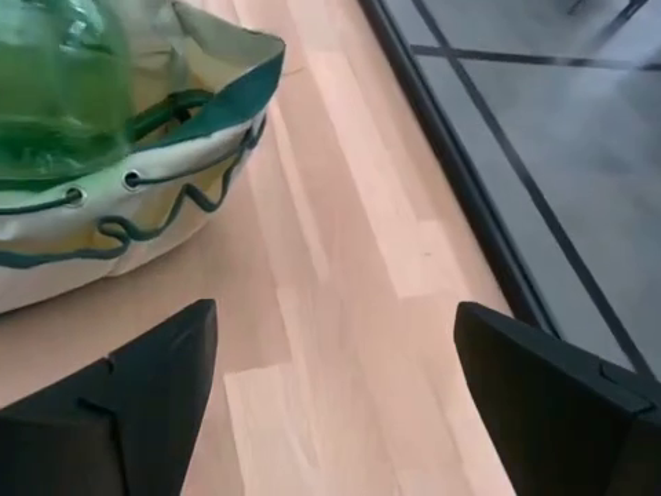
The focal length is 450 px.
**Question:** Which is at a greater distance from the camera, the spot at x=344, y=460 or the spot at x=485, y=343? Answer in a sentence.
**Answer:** I think the spot at x=344, y=460.

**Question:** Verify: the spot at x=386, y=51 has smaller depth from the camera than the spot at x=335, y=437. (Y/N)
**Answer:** N

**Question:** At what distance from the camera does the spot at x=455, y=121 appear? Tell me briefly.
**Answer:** 1913 millimeters, roughly.

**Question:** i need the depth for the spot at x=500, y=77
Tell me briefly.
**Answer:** Roughly 2208 millimeters.

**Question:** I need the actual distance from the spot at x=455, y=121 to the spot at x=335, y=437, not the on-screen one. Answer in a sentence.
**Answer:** My estimate is 1836 millimeters.

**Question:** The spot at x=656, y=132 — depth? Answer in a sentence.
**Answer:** It's about 2431 millimeters away.

